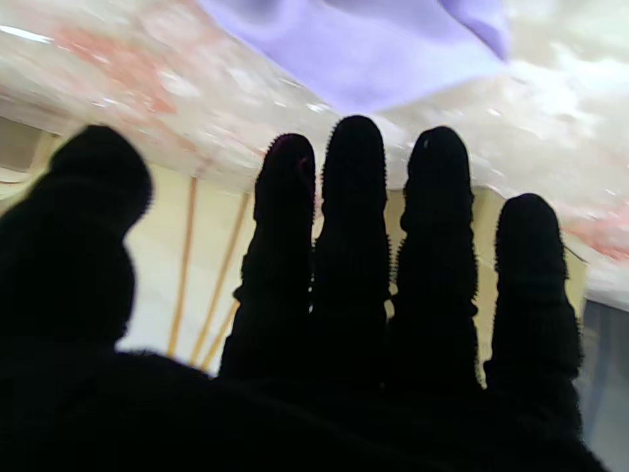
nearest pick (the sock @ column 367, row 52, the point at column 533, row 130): the sock @ column 367, row 52
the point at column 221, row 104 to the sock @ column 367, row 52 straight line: 12 cm
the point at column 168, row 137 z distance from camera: 32 cm
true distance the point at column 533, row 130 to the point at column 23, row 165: 76 cm
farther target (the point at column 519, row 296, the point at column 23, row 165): the point at column 23, row 165
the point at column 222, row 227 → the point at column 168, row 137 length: 32 cm
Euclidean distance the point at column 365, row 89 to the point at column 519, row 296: 11 cm
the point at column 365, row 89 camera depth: 16 cm
